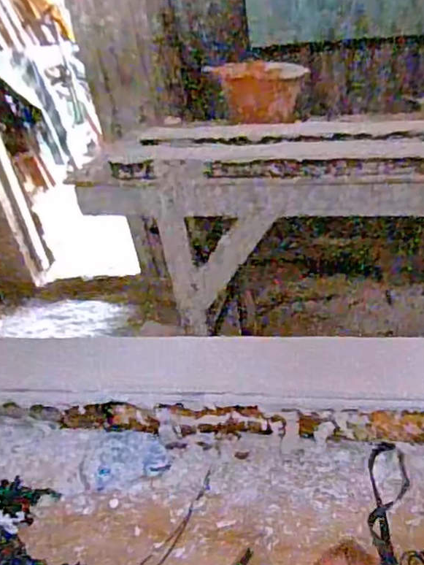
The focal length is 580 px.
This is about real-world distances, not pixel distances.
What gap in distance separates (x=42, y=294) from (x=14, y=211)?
363mm

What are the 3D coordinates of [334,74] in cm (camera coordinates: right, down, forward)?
(44.4, -69.3, 226.0)

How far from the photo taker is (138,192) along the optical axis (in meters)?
1.57

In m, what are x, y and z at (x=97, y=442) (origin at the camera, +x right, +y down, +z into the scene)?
(-0.129, 0.182, 0.643)

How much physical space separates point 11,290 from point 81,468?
7.537ft

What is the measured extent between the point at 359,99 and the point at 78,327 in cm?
137.5

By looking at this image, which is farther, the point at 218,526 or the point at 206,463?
the point at 206,463

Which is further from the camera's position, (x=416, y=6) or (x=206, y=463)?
(x=416, y=6)

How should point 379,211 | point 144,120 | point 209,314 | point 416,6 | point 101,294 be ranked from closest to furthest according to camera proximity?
1. point 379,211
2. point 209,314
3. point 416,6
4. point 144,120
5. point 101,294

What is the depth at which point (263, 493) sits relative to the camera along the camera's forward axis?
559 mm

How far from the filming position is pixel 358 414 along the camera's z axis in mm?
585

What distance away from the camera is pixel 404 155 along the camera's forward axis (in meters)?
1.43

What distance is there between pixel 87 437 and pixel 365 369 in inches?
12.88

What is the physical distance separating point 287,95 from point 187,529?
147.5 centimetres

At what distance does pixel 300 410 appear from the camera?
0.60 metres

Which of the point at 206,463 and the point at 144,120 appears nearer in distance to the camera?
the point at 206,463

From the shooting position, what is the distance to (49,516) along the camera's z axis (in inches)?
22.09

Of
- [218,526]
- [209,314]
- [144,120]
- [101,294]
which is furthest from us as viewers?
[101,294]

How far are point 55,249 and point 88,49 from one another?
83.0 centimetres

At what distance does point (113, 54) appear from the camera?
7.771 feet

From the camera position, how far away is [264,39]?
2.27 m

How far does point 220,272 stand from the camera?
1.61m

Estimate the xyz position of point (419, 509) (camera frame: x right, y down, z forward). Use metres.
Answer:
(0.198, 0.215, 0.503)
